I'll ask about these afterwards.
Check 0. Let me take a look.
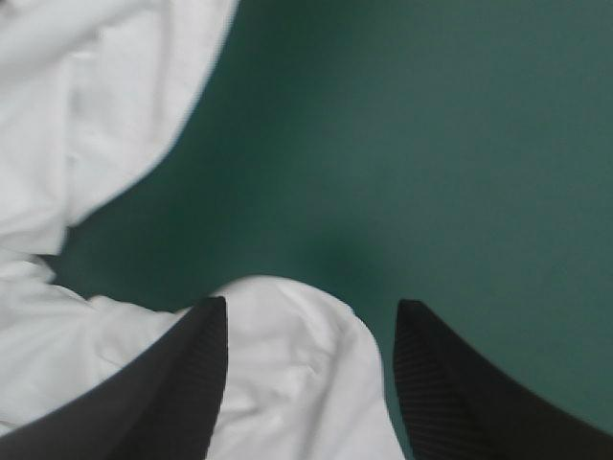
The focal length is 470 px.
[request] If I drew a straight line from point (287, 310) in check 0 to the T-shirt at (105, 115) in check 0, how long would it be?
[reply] 6.9 inches
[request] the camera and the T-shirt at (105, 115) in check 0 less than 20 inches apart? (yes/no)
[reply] yes
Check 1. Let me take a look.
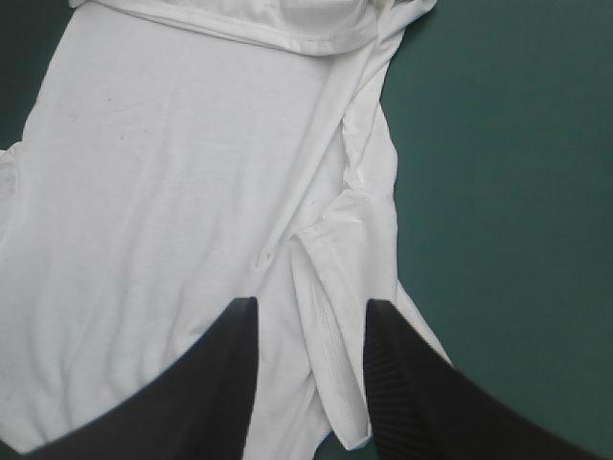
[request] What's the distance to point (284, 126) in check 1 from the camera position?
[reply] 18.6 inches
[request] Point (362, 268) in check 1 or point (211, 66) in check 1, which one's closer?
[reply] point (362, 268) in check 1
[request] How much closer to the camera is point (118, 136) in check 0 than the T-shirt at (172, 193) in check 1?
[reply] 5.8 inches
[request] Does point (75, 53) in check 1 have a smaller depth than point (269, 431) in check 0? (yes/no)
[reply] no
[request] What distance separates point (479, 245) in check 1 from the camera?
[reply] 16.0 inches
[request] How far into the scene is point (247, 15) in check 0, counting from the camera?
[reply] 12.7 inches
